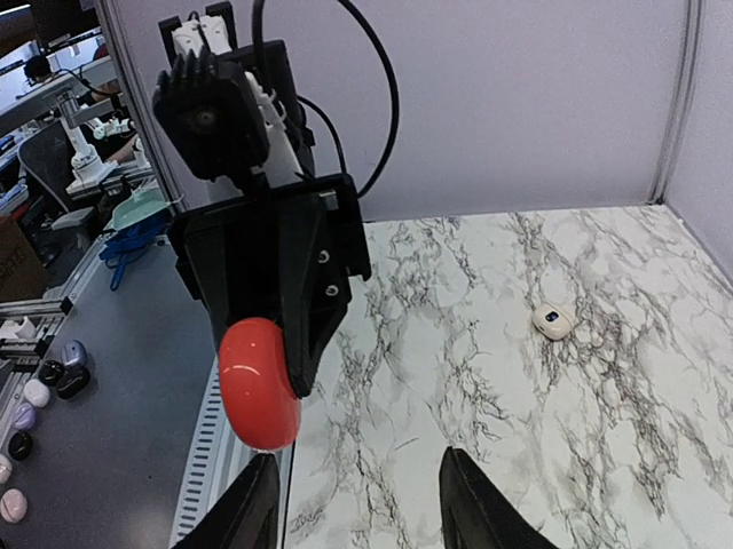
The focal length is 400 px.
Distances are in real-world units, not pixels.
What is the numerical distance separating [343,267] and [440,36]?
51.7cm

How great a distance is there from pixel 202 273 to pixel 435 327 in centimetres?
38.5

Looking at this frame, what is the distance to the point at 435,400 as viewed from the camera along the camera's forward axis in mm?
424

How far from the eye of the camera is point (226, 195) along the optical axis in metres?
0.196

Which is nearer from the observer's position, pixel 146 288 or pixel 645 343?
pixel 645 343

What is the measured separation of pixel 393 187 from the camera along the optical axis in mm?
721

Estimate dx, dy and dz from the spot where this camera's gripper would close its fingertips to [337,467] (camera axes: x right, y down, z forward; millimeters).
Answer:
(-21, 152, 285)

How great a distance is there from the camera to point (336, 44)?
553 millimetres

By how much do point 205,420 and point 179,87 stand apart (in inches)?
16.61

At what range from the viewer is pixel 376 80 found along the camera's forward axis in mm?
593

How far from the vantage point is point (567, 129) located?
0.631 metres

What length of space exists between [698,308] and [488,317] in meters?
0.348

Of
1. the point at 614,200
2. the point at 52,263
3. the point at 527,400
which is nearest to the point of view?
the point at 527,400

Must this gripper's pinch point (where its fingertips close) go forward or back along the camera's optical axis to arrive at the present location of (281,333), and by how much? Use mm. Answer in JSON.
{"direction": "forward", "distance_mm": 50}

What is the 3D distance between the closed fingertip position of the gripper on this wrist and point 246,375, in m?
0.048

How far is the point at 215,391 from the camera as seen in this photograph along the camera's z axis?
1.542 ft

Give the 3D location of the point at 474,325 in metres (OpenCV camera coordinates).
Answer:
(0.154, 0.070, 0.498)

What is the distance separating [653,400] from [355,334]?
1.290 feet

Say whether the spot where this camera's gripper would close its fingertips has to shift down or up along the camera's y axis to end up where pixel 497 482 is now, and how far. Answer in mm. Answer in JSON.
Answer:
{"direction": "down", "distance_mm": 158}

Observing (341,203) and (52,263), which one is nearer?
(341,203)

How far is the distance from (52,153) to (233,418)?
1862 mm

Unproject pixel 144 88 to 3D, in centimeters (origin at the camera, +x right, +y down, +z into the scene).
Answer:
(-37.7, -32.7, 58.3)

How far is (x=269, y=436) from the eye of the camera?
121mm

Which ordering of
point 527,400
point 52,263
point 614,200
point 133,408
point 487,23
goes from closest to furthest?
point 527,400
point 133,408
point 487,23
point 614,200
point 52,263

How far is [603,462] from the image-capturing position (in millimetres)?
327

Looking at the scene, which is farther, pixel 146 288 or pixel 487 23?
pixel 146 288

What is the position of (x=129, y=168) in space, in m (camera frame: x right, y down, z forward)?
(-0.739, -0.337, 1.116)
